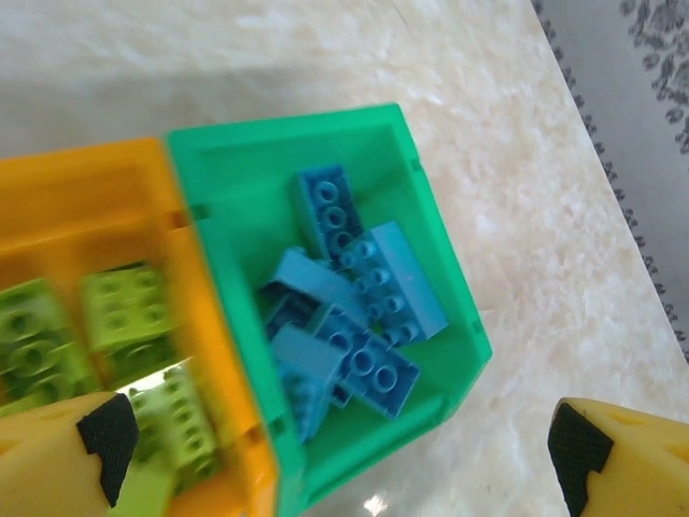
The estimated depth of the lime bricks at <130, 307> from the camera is 7 inches.
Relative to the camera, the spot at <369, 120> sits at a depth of 8 inches.
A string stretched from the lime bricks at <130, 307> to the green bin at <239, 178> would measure 3 inches.
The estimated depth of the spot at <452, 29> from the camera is 15 inches.
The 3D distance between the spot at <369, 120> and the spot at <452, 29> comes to 9 inches.
